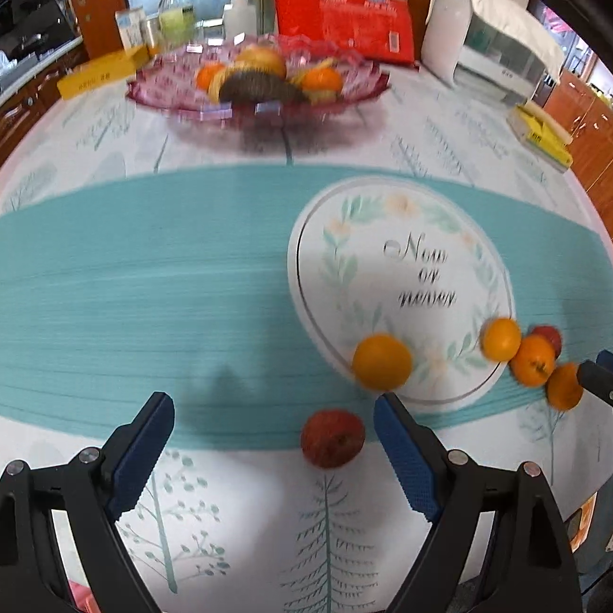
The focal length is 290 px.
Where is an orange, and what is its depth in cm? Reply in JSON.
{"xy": [382, 362], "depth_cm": 14.7}
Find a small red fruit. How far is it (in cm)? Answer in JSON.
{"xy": [332, 439], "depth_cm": 13.3}
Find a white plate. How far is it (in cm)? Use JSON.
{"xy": [404, 264], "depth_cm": 19.9}
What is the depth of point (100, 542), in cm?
4.0
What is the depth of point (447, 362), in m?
0.17
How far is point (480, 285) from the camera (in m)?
0.20
